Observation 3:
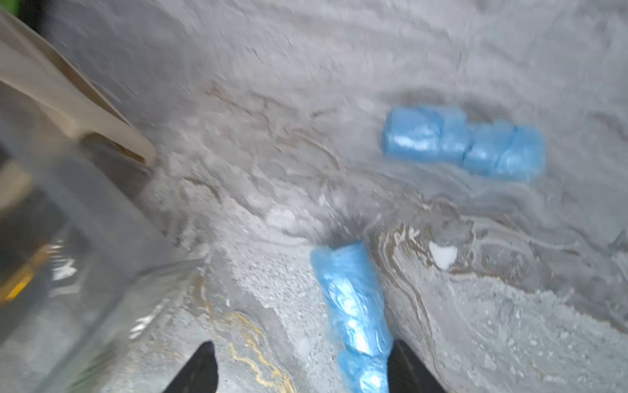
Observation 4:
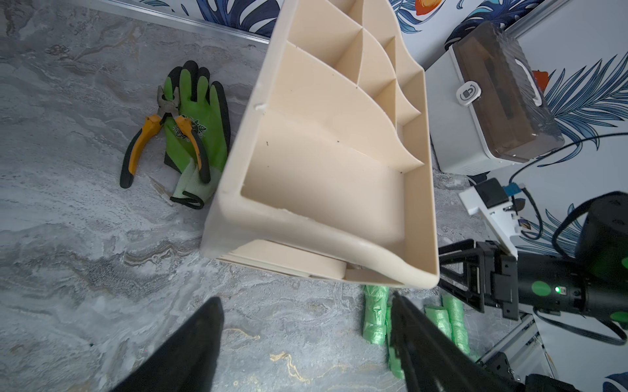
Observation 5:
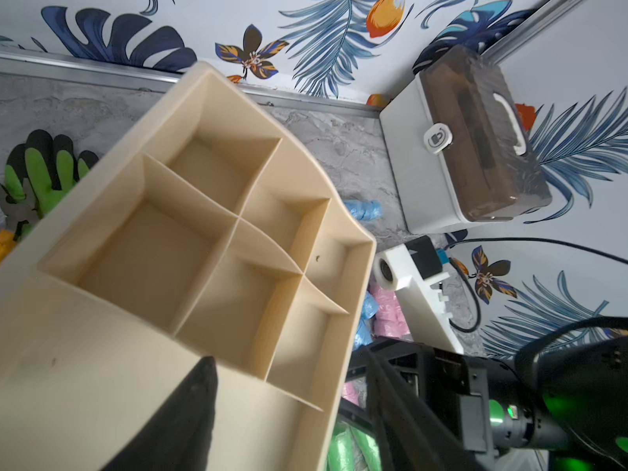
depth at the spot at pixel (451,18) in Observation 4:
23.0 in
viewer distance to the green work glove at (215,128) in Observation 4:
14.3 in
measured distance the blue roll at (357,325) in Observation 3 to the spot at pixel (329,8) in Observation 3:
10.0 in
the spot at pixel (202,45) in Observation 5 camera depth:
16.1 in
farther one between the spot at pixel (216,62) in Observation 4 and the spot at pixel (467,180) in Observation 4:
The spot at pixel (467,180) in Observation 4
